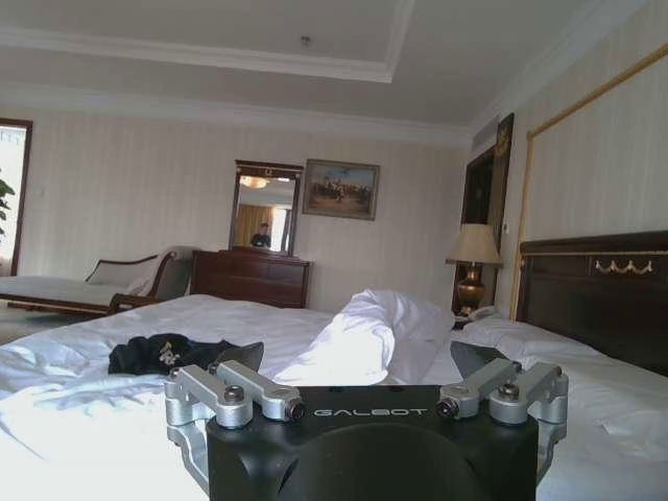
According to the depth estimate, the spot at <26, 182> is 14.5 ft from the camera.
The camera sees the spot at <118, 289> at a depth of 13.1 ft.
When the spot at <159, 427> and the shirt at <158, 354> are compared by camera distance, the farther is the shirt at <158, 354>.
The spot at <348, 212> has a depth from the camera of 14.4 ft.
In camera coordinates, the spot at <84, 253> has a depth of 14.5 ft.
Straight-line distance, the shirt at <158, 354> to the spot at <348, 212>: 11.2 ft.
